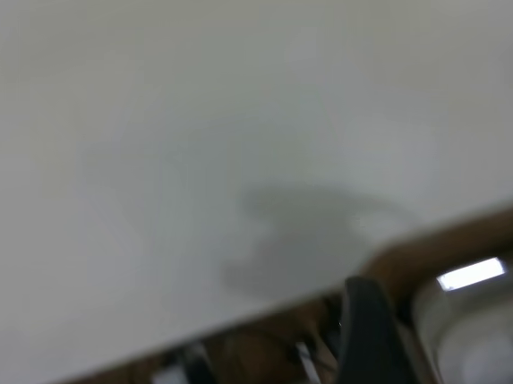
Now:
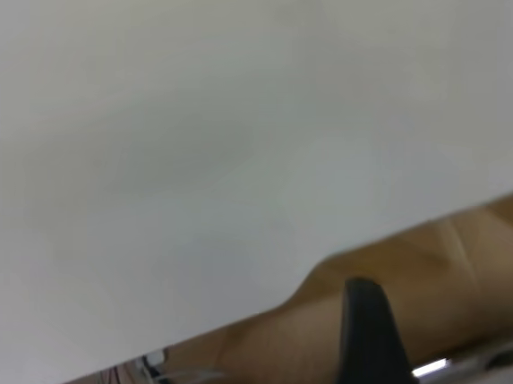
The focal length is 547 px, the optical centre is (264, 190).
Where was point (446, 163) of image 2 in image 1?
[505, 152]
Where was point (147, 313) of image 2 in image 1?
[232, 295]
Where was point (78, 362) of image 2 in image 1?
[180, 335]
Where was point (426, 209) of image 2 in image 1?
[483, 198]
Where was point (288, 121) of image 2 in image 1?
[349, 116]
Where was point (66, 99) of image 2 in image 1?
[141, 105]
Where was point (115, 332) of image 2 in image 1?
[208, 310]
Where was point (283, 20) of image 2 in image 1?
[341, 8]
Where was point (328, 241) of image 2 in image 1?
[388, 230]
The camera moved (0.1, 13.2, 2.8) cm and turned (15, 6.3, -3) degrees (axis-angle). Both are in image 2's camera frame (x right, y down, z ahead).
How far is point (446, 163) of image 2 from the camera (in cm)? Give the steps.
Match in image 1: (505, 152)
Lens distortion: small
Without the rotation = (505, 152) rotated by (-15, -6.3, 3) degrees = (438, 306)
Disparity in y = 306 - 163 = 143 px
Pixels from centre = 306 - 190 = 116 px
Depth = (focal length * move down - pixels from centre * move ahead) / disparity = (547 * 13.2 - 116 * 2.8) / 143 = (7220.4 - 324.8) / 143 = 6895.6 / 143 = 48.2 cm
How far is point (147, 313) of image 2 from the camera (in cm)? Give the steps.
Match in image 1: (232, 295)
Lens distortion: small
Without the rotation = (232, 295) rotated by (-15, -6.3, 3) degrees = (155, 454)
Disparity in y = 454 - 313 = 141 px
Pixels from centre = 454 - 190 = 264 px
Depth = (focal length * move down - pixels from centre * move ahead) / disparity = (547 * 13.2 - 264 * 2.8) / 141 = (7220.4 - 739.2) / 141 = 6481.2 / 141 = 46.0 cm
